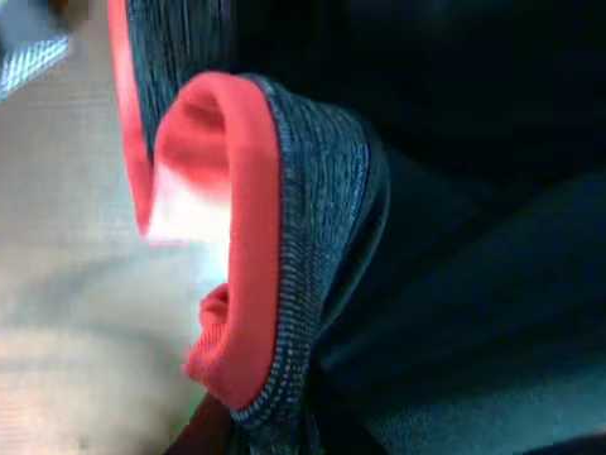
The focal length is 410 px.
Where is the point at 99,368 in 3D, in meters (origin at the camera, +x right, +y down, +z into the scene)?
(-0.117, 0.081, 0.226)

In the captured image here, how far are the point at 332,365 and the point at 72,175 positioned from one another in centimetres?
14.0

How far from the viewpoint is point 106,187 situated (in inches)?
7.04

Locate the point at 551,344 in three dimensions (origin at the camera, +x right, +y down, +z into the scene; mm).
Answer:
(114, 54, 197)

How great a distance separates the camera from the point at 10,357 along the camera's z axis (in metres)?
0.213

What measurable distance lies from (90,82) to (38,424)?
212mm

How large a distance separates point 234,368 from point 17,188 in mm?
160

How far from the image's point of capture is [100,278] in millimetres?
199

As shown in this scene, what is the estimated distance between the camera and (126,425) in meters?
0.251

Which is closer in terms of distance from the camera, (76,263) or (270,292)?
(270,292)

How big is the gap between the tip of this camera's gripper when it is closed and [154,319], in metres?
0.143

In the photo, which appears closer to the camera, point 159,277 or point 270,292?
point 270,292

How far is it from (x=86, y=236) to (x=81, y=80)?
0.072m

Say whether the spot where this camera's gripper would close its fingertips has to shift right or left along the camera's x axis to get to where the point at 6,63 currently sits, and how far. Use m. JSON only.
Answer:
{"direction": "left", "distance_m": 0.077}

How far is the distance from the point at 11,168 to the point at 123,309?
8.6 centimetres

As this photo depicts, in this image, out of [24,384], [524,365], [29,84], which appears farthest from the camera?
[24,384]

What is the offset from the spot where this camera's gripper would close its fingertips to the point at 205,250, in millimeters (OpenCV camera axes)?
(-41, -22, 107)

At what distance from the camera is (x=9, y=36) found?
0.109 m

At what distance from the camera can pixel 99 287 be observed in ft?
0.661

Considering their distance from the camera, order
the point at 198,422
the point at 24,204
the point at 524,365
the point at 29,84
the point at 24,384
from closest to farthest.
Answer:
the point at 198,422 → the point at 29,84 → the point at 24,204 → the point at 524,365 → the point at 24,384

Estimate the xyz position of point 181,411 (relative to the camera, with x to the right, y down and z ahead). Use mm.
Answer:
(-77, 116, 253)

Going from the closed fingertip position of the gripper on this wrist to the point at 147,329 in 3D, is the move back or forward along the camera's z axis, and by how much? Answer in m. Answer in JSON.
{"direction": "forward", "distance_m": 0.124}

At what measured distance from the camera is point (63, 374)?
224 millimetres

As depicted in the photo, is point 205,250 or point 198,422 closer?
point 198,422

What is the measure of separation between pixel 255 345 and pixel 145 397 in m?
0.214

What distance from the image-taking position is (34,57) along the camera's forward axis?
11.8 centimetres

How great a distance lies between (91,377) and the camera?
228 millimetres
